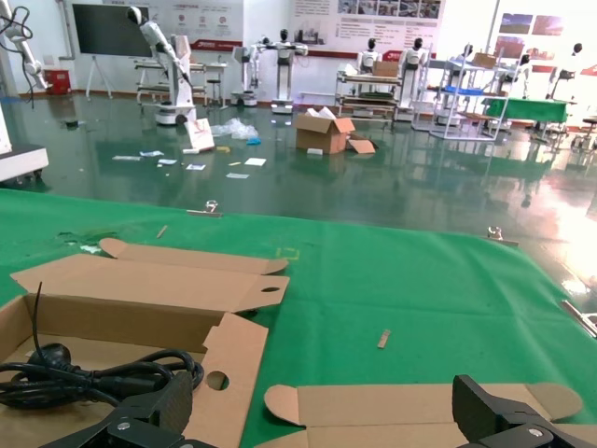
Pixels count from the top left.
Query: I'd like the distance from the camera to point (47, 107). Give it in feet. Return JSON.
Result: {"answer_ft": 15.9}
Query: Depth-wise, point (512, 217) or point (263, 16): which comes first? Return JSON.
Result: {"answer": "point (512, 217)"}
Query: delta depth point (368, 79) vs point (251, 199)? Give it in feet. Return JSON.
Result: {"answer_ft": 8.7}
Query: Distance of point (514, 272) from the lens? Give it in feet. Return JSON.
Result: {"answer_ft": 2.0}
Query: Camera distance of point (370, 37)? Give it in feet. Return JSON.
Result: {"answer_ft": 17.6}
